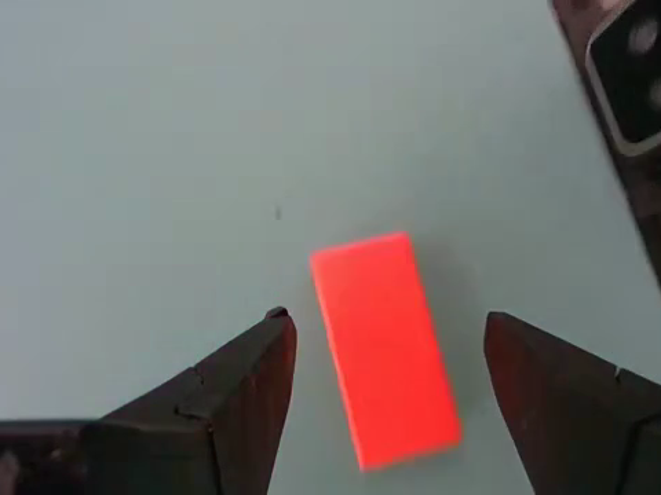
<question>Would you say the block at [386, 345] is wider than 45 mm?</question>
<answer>No.</answer>
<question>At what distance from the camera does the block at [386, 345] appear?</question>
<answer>12 cm.</answer>
